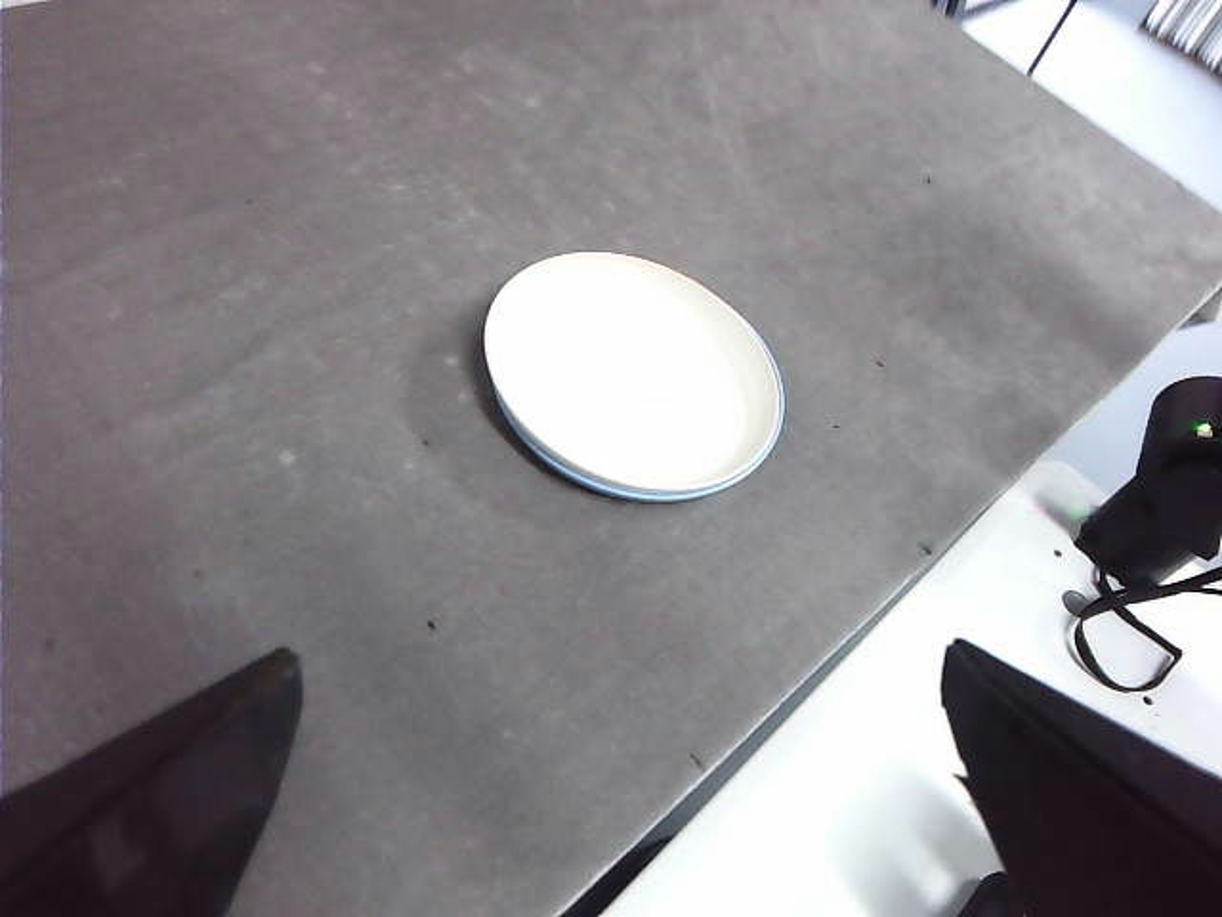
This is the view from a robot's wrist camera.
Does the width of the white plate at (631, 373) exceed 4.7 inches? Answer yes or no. Yes.
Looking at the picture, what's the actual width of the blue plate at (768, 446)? 8.0 inches.
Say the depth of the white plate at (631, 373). 23.2 inches.
